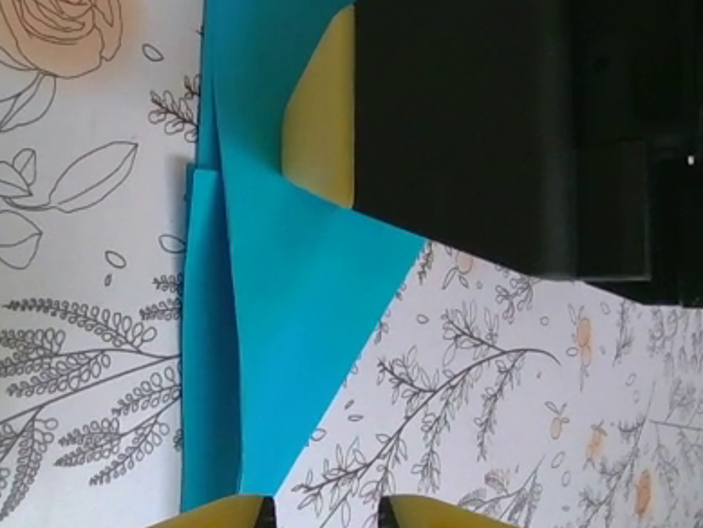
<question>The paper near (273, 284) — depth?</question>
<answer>15 centimeters</answer>
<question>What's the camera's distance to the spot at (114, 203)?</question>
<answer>13 centimeters</answer>
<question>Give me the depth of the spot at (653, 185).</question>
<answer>11 centimeters</answer>
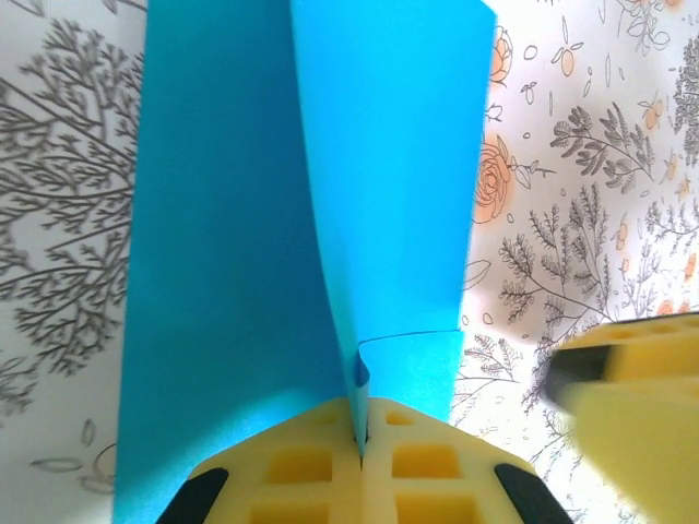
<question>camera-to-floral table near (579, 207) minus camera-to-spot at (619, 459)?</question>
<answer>9 centimeters</answer>
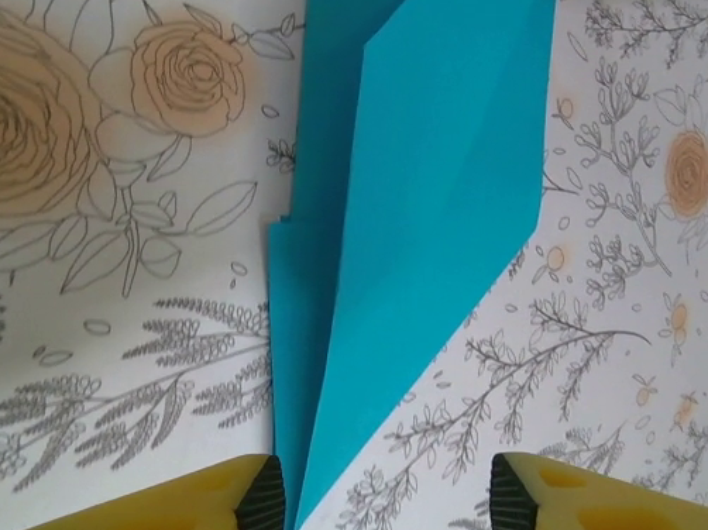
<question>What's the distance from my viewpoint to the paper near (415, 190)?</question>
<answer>15 centimeters</answer>
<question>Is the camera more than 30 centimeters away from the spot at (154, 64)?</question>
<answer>no</answer>
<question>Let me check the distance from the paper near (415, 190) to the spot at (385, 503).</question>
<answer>10 centimeters</answer>
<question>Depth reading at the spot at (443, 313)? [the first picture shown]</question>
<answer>21 centimeters</answer>
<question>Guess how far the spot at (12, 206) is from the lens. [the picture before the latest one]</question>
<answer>7 centimeters</answer>
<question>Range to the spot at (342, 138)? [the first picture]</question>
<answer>12 centimeters</answer>
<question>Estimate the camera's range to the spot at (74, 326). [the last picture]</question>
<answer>12 centimeters</answer>
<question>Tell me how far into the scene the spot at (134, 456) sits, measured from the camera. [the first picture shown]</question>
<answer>13 centimeters</answer>
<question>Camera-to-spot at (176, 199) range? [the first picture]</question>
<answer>14 centimeters</answer>
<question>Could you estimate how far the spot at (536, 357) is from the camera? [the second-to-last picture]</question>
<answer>18 centimeters</answer>
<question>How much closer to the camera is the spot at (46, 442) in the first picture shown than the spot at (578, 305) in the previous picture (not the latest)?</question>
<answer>8 centimeters</answer>
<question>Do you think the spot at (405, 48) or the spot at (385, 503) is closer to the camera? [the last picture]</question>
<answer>the spot at (405, 48)</answer>
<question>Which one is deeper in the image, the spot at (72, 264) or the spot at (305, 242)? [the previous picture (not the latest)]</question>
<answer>the spot at (305, 242)</answer>
